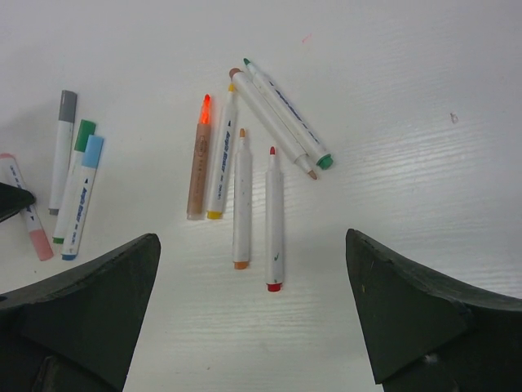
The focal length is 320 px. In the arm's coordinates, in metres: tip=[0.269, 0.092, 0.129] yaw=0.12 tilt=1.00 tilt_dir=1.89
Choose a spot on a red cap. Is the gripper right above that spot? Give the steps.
Red cap: at (274, 287)
Going straight down, the gripper lands at: (297, 235)
Offset right in the image ≈ -0.018 m
Offset up in the image ≈ -0.040 m
Image right, in the arm's axes = (cos(yaw), sin(yaw)) = (cos(0.12), sin(0.12)) = (0.993, 0.120)
Image up, in the arm's axes = (-sin(yaw), cos(yaw)) = (-0.120, 0.993)
Move = offset right · image right + offset up · image up = -0.018 · (0.993, 0.120) + (-0.040) · (-0.120, 0.993) = (-0.013, -0.042) m
New position = tip + move = (0.269, 0.092) + (-0.013, -0.042) = (0.256, 0.050) m
Distance to move = √((-0.013)² + (-0.042)²) = 0.044 m
Lined up (within 0.02 m)? 0.044 ≥ 0.02, so no
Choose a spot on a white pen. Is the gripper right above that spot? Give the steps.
White pen: at (227, 122)
Going straight down, the gripper lands at: (297, 235)
Offset right in the image ≈ -0.053 m
Offset up in the image ≈ 0.093 m
Image right, in the arm's axes = (cos(yaw), sin(yaw)) = (cos(0.12), sin(0.12)) = (0.993, 0.120)
Image up, in the arm's axes = (-sin(yaw), cos(yaw)) = (-0.120, 0.993)
Move = offset right · image right + offset up · image up = -0.053 · (0.993, 0.120) + 0.093 · (-0.120, 0.993) = (-0.064, 0.086) m
New position = tip + move = (0.269, 0.092) + (-0.064, 0.086) = (0.205, 0.178) m
Distance to move = √((-0.064)² + 0.086²) = 0.107 m
Lined up (within 0.02 m)? 0.107 ≥ 0.02, so no
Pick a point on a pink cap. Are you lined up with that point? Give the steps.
Pink cap: at (38, 237)
Going straight down, the gripper lands at: (297, 235)
Offset right in the image ≈ -0.261 m
Offset up in the image ≈ 0.000 m
Image right, in the arm's axes = (cos(yaw), sin(yaw)) = (cos(0.12), sin(0.12)) = (0.993, 0.120)
Image up, in the arm's axes = (-sin(yaw), cos(yaw)) = (-0.120, 0.993)
Move = offset right · image right + offset up · image up = -0.261 · (0.993, 0.120) + 0.000 · (-0.120, 0.993) = (-0.259, -0.031) m
New position = tip + move = (0.269, 0.092) + (-0.259, -0.031) = (0.010, 0.061) m
Distance to move = √((-0.259)² + (-0.031)²) = 0.261 m
Lined up (within 0.02 m)? 0.261 ≥ 0.02, so no
